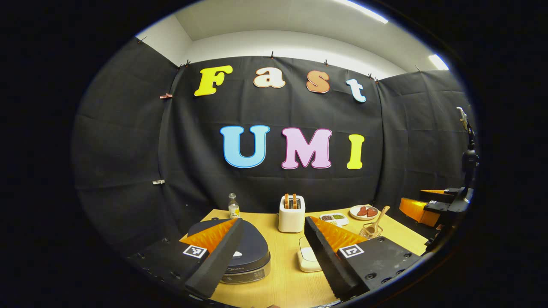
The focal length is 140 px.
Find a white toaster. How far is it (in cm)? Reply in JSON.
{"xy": [291, 214], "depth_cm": 57.8}
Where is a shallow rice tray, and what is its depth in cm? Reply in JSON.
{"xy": [307, 259], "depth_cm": 36.2}
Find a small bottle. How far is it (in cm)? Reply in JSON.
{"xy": [232, 209], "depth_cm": 70.3}
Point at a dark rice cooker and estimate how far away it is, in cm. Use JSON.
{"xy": [248, 253], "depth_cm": 29.2}
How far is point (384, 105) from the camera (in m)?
0.867
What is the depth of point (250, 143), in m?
0.867
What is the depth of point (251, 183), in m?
0.868
